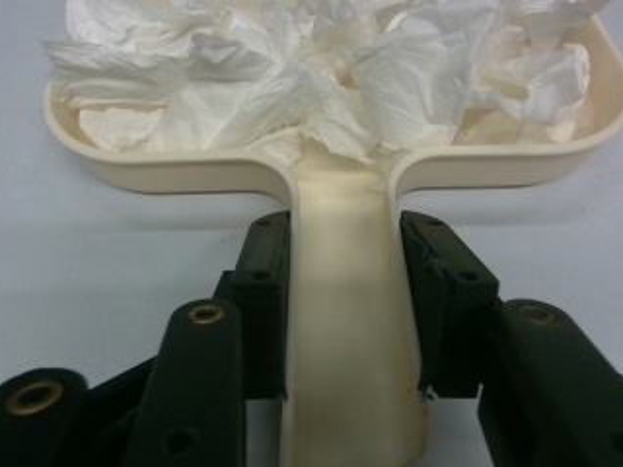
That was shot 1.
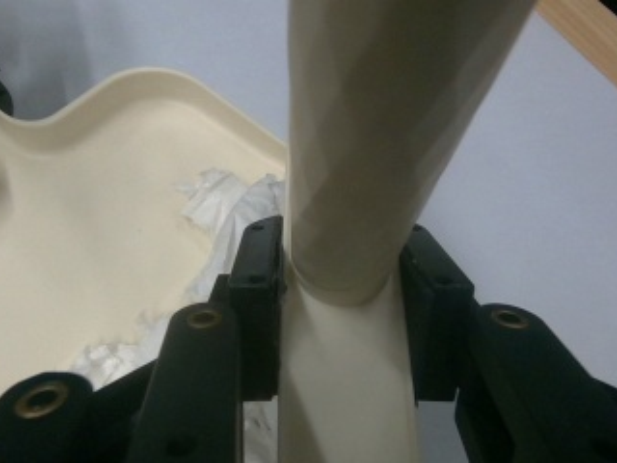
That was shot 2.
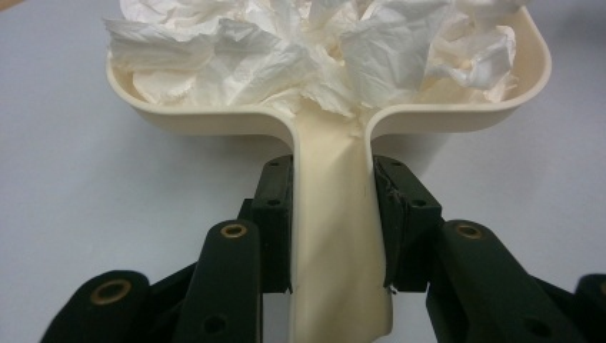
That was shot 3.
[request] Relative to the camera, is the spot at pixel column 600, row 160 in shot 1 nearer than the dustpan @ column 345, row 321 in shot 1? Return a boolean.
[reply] false
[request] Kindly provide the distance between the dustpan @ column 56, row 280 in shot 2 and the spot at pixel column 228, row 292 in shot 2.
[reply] 128 mm
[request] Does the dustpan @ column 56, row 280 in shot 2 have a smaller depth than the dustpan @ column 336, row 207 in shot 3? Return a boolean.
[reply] false
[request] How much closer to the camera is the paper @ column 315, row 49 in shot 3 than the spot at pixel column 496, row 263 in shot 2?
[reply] 80 mm
